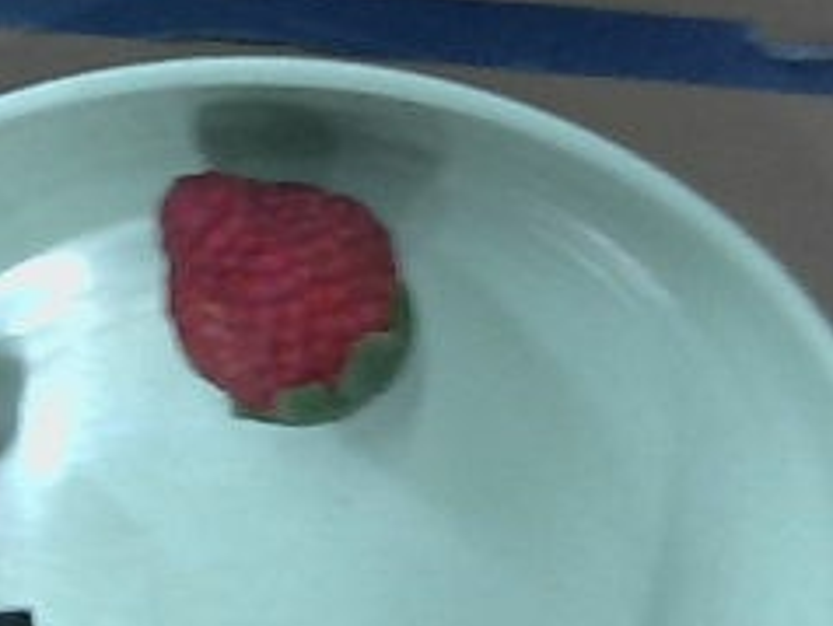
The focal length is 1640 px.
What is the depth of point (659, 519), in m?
0.252
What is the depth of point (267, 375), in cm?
20.9
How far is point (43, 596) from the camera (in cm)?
25.6
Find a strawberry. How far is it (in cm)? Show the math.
Pixel: (288, 306)
Edge pixels: (169, 297), (407, 297)
Size in pixels = 407 - 169 = 238 px
Real size ≈ 3.1 cm
Distance = focal length * real size / size in pixels = 1640 * 3.1 / 238 = 21.4 cm
